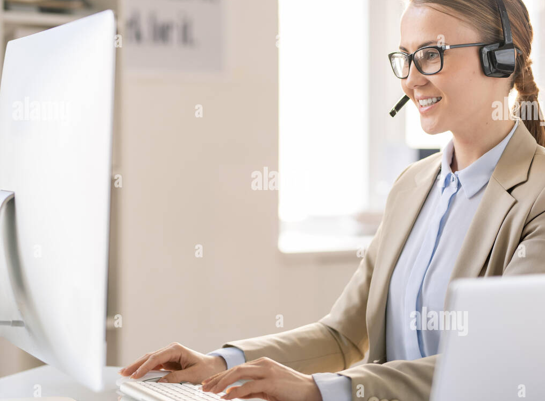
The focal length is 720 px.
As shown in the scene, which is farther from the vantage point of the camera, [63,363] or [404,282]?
[404,282]

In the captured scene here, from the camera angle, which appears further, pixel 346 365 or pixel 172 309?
pixel 172 309

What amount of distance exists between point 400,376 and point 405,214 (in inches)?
20.5

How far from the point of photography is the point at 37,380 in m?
1.25

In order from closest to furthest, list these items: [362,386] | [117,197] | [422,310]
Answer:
[362,386], [422,310], [117,197]

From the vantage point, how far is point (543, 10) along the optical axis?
374 cm

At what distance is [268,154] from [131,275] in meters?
0.75

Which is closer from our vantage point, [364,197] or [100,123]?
[100,123]

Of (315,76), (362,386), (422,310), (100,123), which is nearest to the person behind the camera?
(100,123)

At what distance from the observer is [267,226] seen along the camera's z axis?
303cm

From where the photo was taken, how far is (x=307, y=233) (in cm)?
335

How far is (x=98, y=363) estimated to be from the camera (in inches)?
32.7

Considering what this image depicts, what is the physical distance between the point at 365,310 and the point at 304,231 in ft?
5.94

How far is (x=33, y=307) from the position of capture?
38.9 inches

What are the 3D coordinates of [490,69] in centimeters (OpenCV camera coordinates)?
(42, -25, 139)

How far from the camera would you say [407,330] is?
1394mm

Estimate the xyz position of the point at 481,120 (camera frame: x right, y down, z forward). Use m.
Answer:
(0.41, -0.16, 1.42)

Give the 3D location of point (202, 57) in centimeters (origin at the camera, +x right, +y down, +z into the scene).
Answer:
(-28, -57, 291)

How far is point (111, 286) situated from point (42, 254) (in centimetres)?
169

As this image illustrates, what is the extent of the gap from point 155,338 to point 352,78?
1.47 m

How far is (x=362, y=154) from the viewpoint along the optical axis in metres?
3.40

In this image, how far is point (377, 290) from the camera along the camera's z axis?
1.47m

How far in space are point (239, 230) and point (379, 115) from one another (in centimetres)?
92
